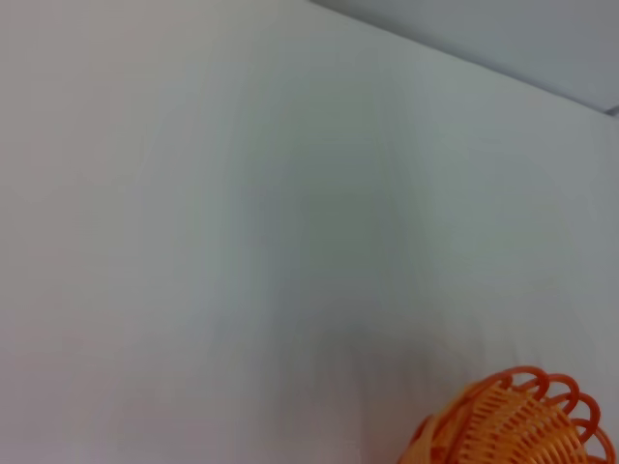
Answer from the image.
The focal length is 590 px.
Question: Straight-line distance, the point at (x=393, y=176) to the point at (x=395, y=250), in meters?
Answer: 0.042 meters

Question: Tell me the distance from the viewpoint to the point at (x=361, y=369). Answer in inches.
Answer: 10.4 inches

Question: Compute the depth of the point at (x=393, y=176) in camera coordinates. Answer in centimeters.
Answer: 31.3 centimeters

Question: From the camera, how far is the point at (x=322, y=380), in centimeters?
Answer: 25.1 centimeters

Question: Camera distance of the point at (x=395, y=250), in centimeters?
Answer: 29.7 centimeters

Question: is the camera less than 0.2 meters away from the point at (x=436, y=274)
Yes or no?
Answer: no

